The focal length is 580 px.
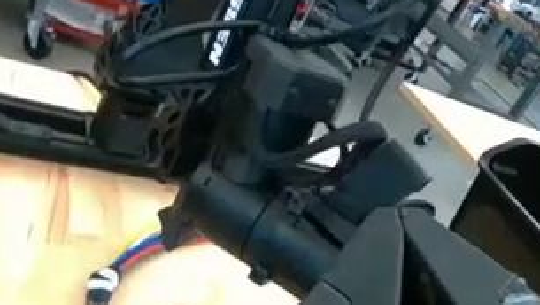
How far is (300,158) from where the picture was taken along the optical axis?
336mm

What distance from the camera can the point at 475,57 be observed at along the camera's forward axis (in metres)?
3.232

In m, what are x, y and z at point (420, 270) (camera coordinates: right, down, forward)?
(0.021, 0.017, 0.079)

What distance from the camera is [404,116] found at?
3.625m

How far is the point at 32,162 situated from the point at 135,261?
14.3 centimetres

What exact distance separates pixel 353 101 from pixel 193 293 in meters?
3.104

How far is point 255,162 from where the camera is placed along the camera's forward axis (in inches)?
13.34

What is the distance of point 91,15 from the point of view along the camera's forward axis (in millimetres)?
2409

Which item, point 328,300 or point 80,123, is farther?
point 80,123

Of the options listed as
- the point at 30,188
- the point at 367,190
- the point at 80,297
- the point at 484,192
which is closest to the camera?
the point at 484,192

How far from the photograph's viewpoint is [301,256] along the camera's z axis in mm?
327

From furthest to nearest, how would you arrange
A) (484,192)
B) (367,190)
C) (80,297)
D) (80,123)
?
1. (80,123)
2. (80,297)
3. (367,190)
4. (484,192)

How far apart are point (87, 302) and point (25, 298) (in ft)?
0.138

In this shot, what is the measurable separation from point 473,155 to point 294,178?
1.020 m

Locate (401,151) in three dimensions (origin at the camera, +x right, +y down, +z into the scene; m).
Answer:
(0.078, -0.001, 0.329)

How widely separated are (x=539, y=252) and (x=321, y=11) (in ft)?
11.872

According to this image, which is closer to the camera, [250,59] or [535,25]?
[250,59]

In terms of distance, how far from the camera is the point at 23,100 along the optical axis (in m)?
0.591

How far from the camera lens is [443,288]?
70 mm

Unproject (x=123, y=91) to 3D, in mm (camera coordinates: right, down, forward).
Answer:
(-140, -60, 571)

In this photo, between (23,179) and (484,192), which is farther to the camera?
(23,179)

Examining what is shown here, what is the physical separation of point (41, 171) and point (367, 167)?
34.5 cm

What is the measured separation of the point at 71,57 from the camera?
7.631 ft
